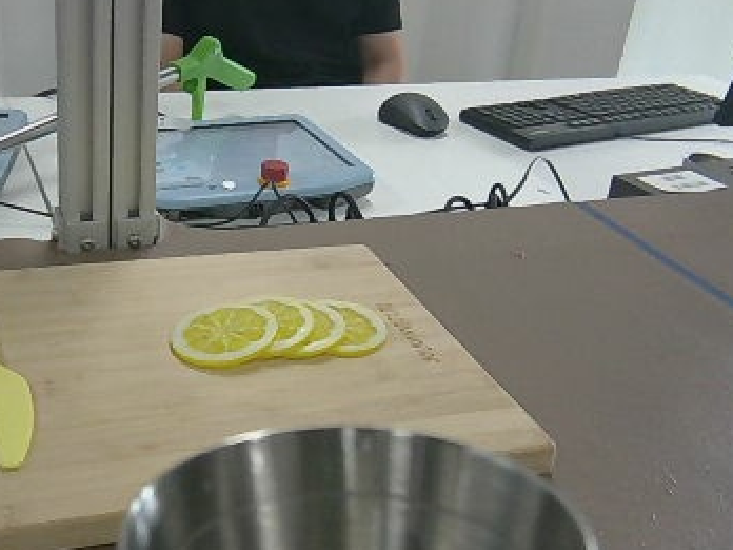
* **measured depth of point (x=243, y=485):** 132 mm
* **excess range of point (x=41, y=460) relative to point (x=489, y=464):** 284 mm
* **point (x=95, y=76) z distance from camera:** 593 mm
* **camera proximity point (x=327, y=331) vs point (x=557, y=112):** point (x=327, y=331)
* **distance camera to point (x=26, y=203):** 973 mm
